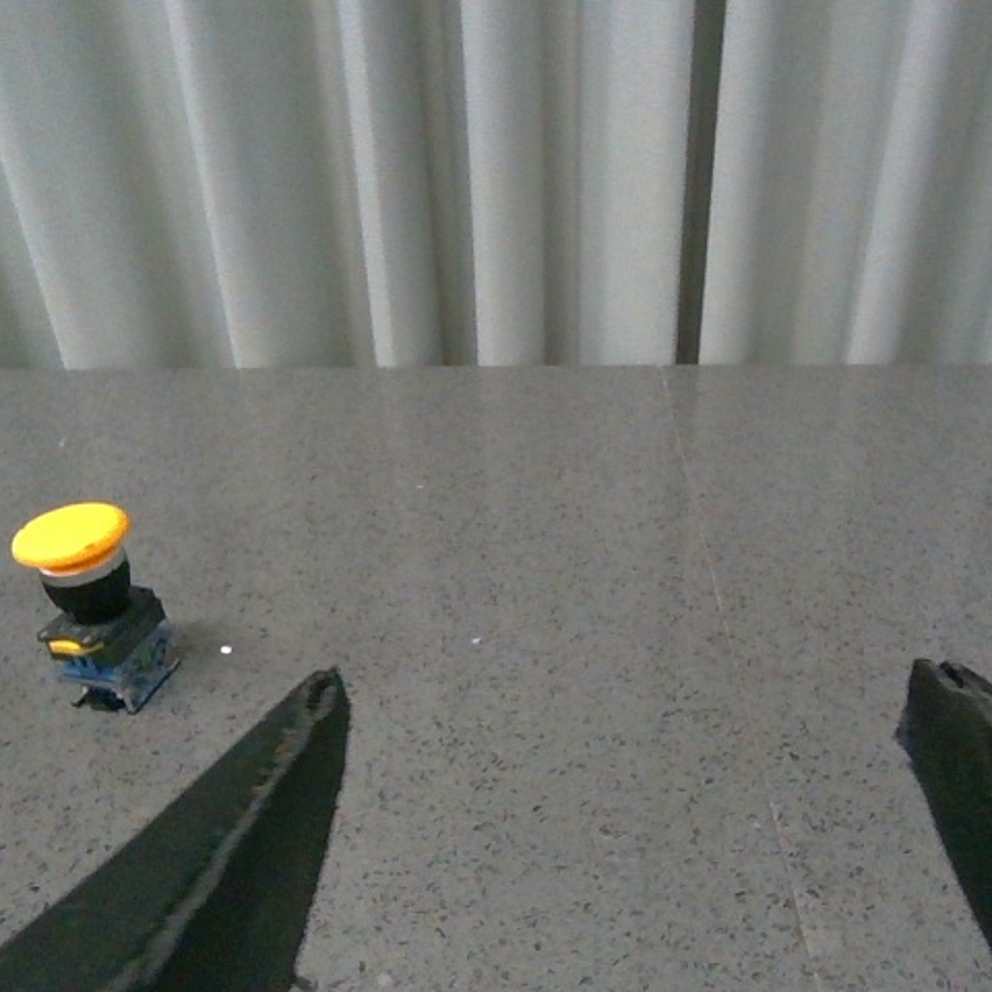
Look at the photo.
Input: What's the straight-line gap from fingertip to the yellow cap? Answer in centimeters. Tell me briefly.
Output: About 25.9 cm straight-line.
